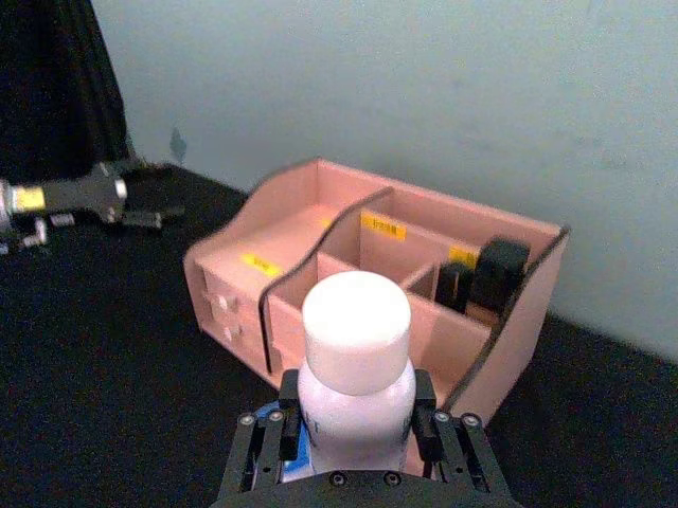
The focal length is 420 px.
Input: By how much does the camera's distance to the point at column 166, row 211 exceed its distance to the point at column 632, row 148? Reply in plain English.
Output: The depth gap between the point at column 632, row 148 and the farther point at column 166, row 211 is 0.064 meters.
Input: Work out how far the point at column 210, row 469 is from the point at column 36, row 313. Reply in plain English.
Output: The distance of the point at column 210, row 469 from the point at column 36, row 313 is about 0.302 meters.
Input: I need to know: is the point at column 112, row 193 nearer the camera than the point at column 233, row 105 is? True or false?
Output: true
